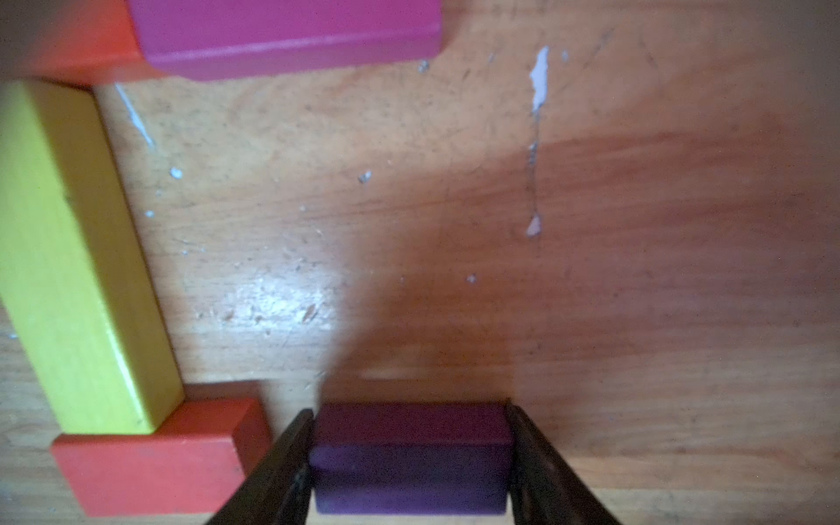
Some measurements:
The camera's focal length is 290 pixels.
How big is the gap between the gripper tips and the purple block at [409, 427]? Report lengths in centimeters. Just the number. 0.9
